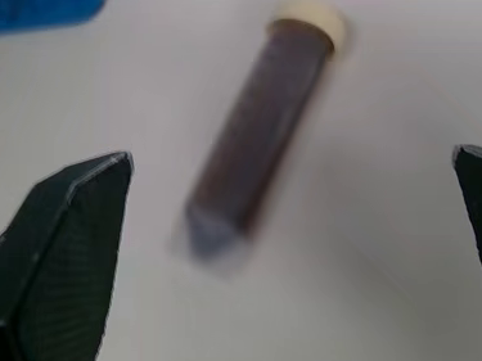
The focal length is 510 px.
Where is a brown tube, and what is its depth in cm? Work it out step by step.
Position in the image: (261, 123)
Opposite edges: (196, 258), (322, 3)
Span in pixels = √((322 - 196)² + (258 - 3)²) = 284 px
Actual span ≈ 11.8 cm
Depth = focal length × actual span / span in pixels = 510 × 11.8 / 284 = 21.2 cm
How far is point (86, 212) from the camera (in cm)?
7.7
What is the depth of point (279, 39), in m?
0.213
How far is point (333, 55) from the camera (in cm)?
21.6
